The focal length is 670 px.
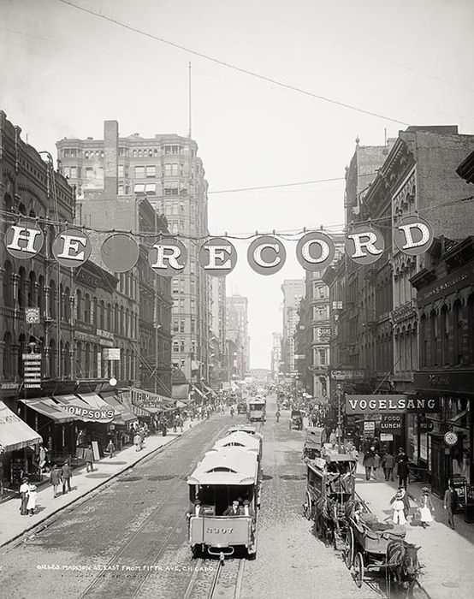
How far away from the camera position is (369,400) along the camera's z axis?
30547 mm

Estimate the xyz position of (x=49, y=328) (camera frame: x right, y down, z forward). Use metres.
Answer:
(-10.71, 1.63, 37.97)

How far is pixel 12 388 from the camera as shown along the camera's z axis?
31.5m

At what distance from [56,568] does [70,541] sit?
3.31 metres

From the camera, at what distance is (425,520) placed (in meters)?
22.3

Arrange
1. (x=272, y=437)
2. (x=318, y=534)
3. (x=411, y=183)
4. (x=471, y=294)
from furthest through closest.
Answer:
(x=272, y=437)
(x=411, y=183)
(x=471, y=294)
(x=318, y=534)

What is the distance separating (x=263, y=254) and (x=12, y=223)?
22.9 feet

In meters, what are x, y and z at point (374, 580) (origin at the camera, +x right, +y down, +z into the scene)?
(3.27, 6.70, 15.86)

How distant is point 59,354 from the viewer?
39.8 meters

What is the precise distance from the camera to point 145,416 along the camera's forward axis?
172 feet

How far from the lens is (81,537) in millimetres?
20719

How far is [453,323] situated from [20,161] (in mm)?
21990

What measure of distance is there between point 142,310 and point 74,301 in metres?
26.4

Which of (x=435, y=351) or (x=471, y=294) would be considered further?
(x=435, y=351)

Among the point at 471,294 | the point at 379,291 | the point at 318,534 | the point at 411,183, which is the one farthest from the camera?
the point at 379,291

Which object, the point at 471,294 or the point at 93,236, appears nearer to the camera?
the point at 471,294

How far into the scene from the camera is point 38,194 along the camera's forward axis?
36.1m

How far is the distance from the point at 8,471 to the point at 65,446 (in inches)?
415

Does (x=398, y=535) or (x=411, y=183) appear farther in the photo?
(x=411, y=183)

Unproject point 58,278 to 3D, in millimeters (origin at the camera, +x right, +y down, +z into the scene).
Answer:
(-10670, -1254, 39812)

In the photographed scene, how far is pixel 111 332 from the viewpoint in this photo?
5547cm

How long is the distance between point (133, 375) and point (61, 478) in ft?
117

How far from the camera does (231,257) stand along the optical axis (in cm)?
1791
